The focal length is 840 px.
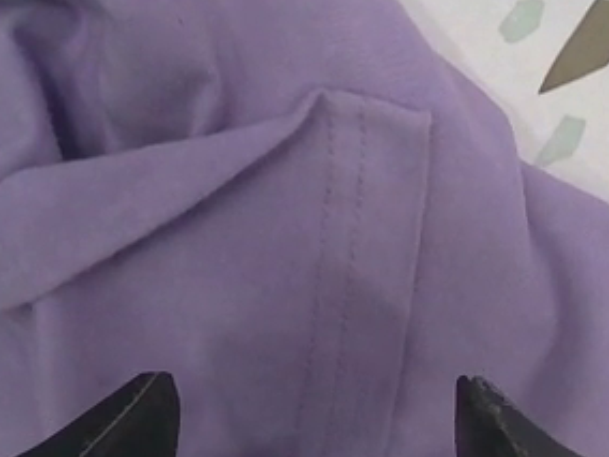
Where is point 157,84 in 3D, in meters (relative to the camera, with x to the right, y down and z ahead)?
(-0.028, -0.027, 0.161)

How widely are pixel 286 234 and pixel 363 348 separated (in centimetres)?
2.9

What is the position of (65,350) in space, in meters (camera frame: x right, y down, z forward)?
(-0.047, 0.024, 0.168)

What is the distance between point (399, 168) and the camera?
166mm

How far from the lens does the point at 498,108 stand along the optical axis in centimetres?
17.3

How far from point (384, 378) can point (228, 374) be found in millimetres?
33

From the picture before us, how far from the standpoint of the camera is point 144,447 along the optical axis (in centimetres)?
12.7

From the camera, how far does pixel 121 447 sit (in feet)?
0.374

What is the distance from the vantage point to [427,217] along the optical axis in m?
0.169

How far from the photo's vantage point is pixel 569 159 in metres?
0.184

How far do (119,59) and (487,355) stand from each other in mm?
95

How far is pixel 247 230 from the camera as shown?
17.1cm

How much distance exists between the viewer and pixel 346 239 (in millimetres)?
169

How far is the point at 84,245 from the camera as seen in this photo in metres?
0.160

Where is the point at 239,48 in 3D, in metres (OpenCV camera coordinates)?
(-0.013, -0.036, 0.168)

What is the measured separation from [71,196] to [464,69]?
8.7 cm

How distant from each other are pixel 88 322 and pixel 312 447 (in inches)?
2.08

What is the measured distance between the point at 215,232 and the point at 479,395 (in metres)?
0.066
